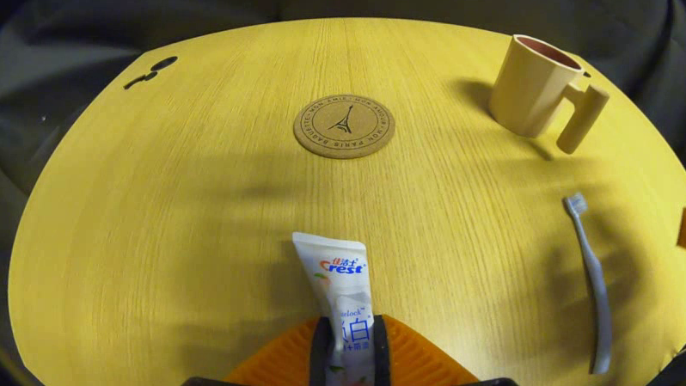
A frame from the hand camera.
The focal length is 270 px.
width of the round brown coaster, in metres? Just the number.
0.091
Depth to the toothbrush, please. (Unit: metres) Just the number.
0.196
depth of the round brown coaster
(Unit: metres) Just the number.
0.241
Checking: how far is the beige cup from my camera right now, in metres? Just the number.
0.177
